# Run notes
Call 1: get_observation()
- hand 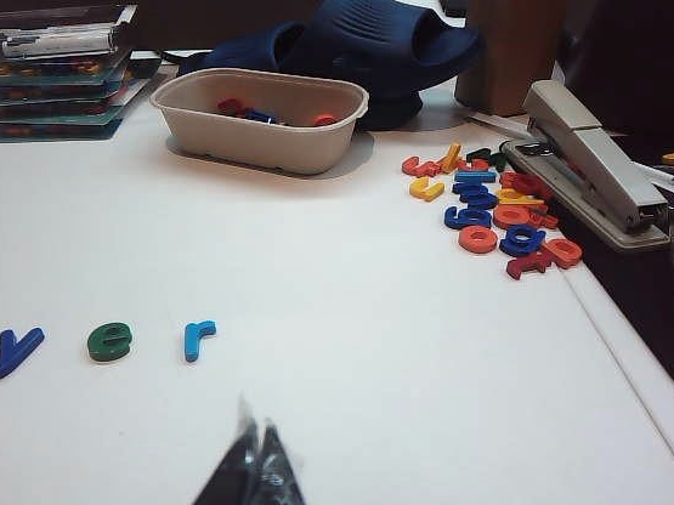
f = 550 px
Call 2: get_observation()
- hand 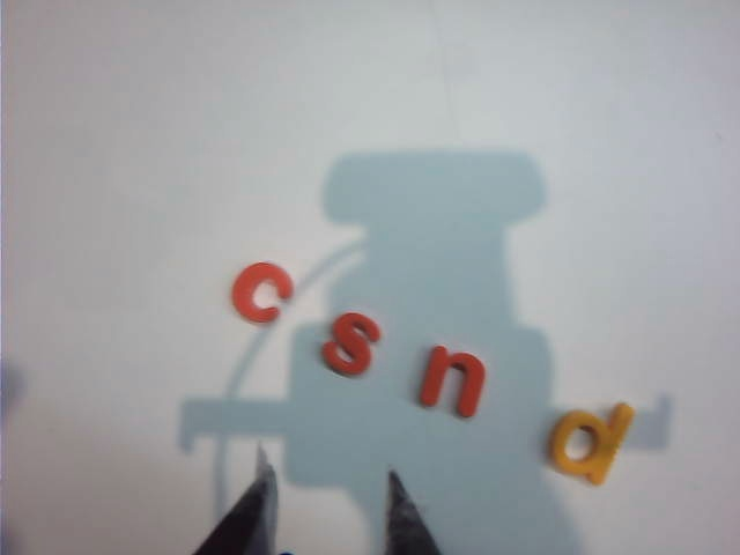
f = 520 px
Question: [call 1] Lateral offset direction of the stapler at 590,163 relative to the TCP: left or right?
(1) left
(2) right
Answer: 2

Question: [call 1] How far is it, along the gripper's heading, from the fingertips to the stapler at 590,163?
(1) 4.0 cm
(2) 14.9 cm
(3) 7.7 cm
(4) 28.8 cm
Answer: 4

